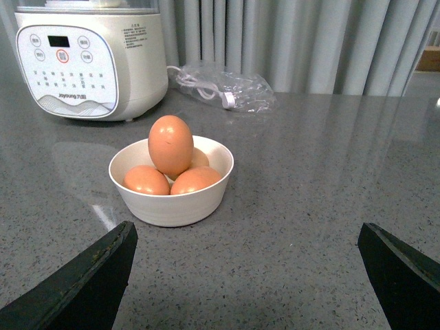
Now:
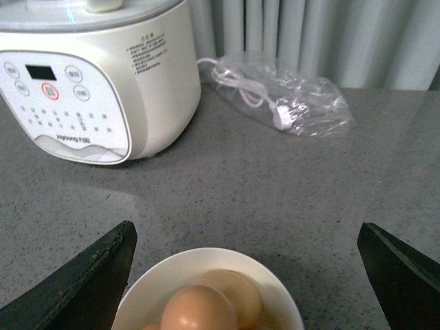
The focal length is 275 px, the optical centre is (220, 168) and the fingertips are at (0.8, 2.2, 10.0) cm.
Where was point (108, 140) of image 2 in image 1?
[100, 96]
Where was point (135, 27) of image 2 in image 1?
[128, 17]
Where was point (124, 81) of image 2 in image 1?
[118, 50]
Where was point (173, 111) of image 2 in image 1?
[149, 83]
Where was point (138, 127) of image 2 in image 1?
[124, 88]
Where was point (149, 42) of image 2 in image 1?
[136, 29]
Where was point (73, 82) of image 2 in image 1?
[82, 48]
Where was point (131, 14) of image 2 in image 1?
[125, 9]
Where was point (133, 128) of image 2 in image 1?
[121, 87]
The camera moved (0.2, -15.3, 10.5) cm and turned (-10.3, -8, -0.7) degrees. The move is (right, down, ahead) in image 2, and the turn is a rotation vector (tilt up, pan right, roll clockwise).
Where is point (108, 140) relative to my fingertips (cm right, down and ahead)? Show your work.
In image 1: (100, 96)
Lens distortion: small
Without the rotation = (100, 96) rotated by (10.3, 8, 0.7) degrees = (138, 44)
Shift in y = 44 - 140 = -96 px
Pixels from centre = 44 - 168 = -124 px
Depth = (focal length * move down - pixels from centre * move ahead) / shift = (275 * (-15.3) - (-124) * 10.5) / (-96) = (-4207.5 - (-1302)) / (-96) = -2905.5 / (-96) = 30.3 cm
Right of the camera ~ -12.5 cm
Down from the camera ~ -3.1 cm
From the fingertips = (right, down, depth) - fingertips = (-12.5, -3.1, 30.3) - (0.8, 2.2, 10.0) = (-13.3, -5.3, 20.3) cm
Is that point where the fingertips would close? no
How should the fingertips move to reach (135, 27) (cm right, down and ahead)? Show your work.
In image 1: (128, 17)
Lens distortion: small
Without the rotation = (128, 17) rotated by (10.3, 8, 0.7) degrees = (163, -49)
Shift in y = -49 - 27 = -76 px
Pixels from centre = -49 - 168 = -217 px
Depth = (focal length * move down - pixels from centre * move ahead) / shift = (275 * (-15.3) - (-217) * 10.5) / (-76) = (-4207.5 - (-2278.5)) / (-76) = -1929 / (-76) = 25.4 cm
Right of the camera = (x - centre x) * depth / focal length = (135 - 220) * 25.4 / 275 = -7.9 cm
Down from the camera = (y - centre y) * depth / focal length = (27 - 168) * 25.4 / 275 = -13.0 cm
From the fingertips = (right, down, depth) - fingertips = (-7.9, -13.0, 25.4) - (0.8, 2.2, 10.0) = (-8.7, -15.2, 15.4) cm
Is that point where the fingertips would close? no
